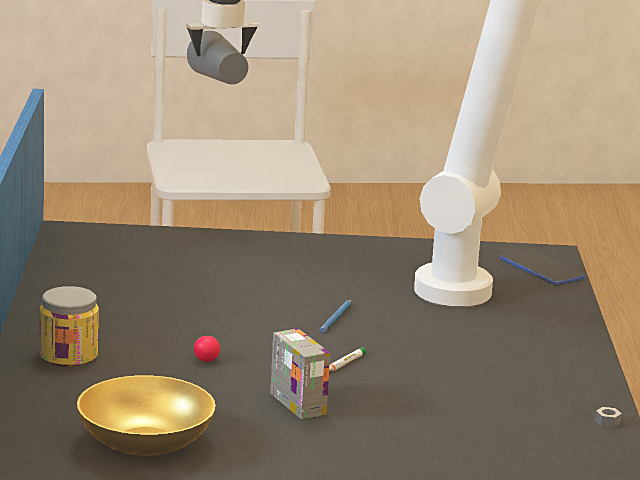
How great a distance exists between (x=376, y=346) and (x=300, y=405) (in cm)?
30.0

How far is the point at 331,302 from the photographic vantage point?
3.237 metres

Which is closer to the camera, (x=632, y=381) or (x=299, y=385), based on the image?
(x=299, y=385)

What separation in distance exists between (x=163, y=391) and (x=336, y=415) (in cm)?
25.4

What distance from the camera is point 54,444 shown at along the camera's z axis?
2696 millimetres

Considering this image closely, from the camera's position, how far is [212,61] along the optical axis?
131.72 inches

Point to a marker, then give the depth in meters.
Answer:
(347, 359), 2.998 meters

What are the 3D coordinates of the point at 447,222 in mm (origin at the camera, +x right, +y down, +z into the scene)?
(209, -29, 3206)

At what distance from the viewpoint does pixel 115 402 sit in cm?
276.6

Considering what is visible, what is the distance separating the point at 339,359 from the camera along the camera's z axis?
2.994 metres

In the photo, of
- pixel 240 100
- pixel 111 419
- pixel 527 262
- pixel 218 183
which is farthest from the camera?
pixel 240 100

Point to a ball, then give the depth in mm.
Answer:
[206, 348], 2962 mm

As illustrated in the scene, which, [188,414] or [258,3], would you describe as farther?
[258,3]

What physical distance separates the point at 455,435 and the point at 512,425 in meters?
0.095

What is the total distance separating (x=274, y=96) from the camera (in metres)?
6.240

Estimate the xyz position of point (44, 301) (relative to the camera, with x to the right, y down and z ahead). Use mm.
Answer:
(-412, 92, 2922)

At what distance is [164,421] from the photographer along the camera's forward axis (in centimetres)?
276.4

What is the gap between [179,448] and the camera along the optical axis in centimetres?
266.3

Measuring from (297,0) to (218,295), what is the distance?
1999mm
